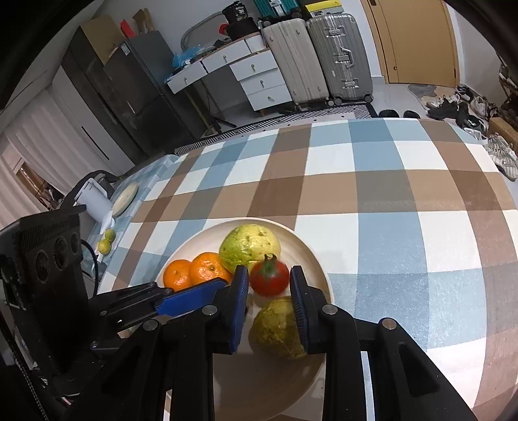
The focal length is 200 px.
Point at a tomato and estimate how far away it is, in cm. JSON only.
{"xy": [269, 281], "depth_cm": 12.9}
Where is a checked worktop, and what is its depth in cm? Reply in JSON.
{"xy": [388, 181], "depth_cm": 19.6}
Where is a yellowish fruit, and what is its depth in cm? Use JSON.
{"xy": [275, 327], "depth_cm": 11.1}
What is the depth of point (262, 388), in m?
0.12
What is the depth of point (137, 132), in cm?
194.1
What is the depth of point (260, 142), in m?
0.35
